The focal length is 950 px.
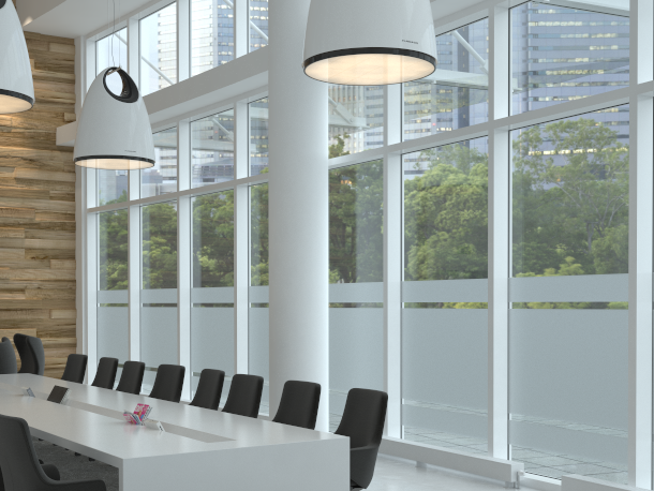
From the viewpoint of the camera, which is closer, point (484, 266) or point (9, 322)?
point (484, 266)

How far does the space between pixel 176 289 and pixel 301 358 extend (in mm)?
4509

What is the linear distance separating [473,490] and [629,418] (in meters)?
1.48

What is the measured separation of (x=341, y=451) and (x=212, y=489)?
0.91 meters

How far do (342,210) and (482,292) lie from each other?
2502mm

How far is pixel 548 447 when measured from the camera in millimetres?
8086

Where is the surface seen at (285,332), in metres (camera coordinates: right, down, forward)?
(-0.44, 0.94, 10.16)

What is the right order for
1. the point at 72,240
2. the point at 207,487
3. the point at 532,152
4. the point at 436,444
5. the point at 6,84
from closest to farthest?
the point at 207,487
the point at 6,84
the point at 532,152
the point at 436,444
the point at 72,240

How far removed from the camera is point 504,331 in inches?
337

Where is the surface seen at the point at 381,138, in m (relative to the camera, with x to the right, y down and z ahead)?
(0.58, -1.13, 10.32)

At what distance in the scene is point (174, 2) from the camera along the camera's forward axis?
14.4 meters

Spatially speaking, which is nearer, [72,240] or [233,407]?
[233,407]

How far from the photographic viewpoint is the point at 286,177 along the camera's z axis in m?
10.3

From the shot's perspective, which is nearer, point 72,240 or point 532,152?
point 532,152

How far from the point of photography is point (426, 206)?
9.64m

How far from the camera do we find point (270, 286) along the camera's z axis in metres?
10.3

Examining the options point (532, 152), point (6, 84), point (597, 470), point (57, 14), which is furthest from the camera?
point (57, 14)

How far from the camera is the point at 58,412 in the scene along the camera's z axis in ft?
23.5

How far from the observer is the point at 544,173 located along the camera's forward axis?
829 cm

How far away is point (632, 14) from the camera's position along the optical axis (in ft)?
24.1

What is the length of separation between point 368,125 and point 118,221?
6542 mm

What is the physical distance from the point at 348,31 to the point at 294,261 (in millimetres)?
4538

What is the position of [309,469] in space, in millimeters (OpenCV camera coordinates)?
(-106, 1350, 5660)
